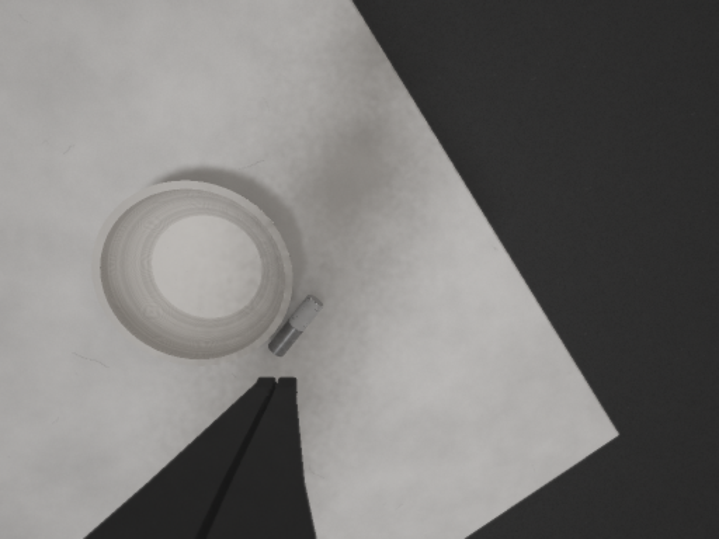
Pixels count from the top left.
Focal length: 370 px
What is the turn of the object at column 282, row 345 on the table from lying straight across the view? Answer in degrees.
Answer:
around 51°
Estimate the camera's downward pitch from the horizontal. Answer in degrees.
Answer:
around 75°
